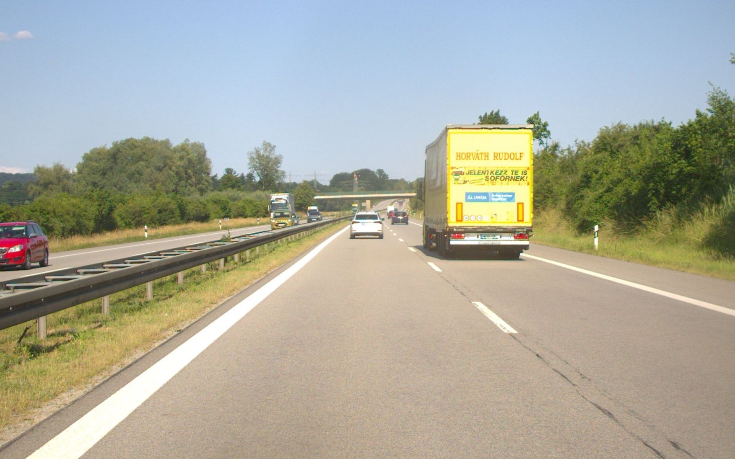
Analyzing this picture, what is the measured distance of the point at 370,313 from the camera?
20426mm

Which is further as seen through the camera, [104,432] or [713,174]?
[713,174]

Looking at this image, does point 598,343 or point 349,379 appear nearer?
point 349,379

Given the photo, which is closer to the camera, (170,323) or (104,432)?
(104,432)

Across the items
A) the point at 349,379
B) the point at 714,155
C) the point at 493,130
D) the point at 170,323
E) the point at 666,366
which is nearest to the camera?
the point at 349,379

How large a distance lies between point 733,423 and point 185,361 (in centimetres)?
587

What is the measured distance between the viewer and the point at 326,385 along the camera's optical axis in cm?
1228

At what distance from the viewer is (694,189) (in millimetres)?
56853

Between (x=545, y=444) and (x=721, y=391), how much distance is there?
3.31 meters

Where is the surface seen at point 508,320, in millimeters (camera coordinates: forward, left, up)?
(19062, -1877, -1201)

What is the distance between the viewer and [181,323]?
1846cm

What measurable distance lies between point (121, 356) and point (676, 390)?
5.50 metres

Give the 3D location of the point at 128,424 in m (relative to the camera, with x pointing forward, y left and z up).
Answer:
(9.99, 1.66, -1.35)

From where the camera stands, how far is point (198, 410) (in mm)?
10715

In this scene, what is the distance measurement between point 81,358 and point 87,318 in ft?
15.2

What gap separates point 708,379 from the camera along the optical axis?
12.8 meters

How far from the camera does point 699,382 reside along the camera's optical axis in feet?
41.1

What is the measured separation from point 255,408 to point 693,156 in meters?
48.1

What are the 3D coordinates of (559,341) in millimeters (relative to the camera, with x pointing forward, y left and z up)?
(16228, -2172, -1266)

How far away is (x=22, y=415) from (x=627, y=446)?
14.1ft

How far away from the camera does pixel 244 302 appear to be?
22694 mm

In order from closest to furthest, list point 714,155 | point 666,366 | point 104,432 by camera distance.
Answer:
point 104,432 → point 666,366 → point 714,155

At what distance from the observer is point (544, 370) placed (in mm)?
13560
